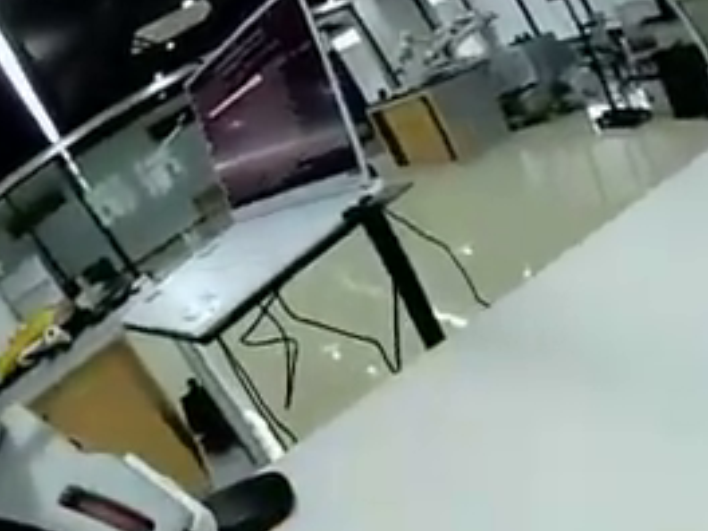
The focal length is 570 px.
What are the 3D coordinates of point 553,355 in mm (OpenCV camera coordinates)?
(177, 68, 476)

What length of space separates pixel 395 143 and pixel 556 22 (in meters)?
1.942

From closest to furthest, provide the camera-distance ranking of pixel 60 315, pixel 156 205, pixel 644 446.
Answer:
pixel 644 446, pixel 60 315, pixel 156 205

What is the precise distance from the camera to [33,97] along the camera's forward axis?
14.007 ft

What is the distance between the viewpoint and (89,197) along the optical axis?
5.266 meters

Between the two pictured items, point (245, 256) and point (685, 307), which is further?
point (245, 256)

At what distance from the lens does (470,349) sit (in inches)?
21.30

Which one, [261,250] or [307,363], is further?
[307,363]

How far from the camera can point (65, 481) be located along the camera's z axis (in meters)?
0.119

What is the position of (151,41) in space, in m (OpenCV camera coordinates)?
(-1.753, -2.284, 4.945)

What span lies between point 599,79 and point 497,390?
436.9 centimetres

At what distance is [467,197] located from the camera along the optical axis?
3.625 metres

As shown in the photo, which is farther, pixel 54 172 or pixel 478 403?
pixel 54 172

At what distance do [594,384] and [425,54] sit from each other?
16.864 ft

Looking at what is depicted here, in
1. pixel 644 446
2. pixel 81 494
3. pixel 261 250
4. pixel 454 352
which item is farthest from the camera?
pixel 261 250

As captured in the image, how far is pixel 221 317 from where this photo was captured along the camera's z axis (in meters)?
0.502

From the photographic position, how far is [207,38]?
222.40 inches

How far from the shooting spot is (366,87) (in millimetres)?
5797

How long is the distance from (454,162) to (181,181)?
2.714 m

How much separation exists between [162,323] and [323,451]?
0.772 ft

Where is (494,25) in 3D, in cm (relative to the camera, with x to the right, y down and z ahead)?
(141.2, -239.6, 503.9)

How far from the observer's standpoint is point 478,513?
341 mm

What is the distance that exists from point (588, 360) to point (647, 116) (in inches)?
156.70
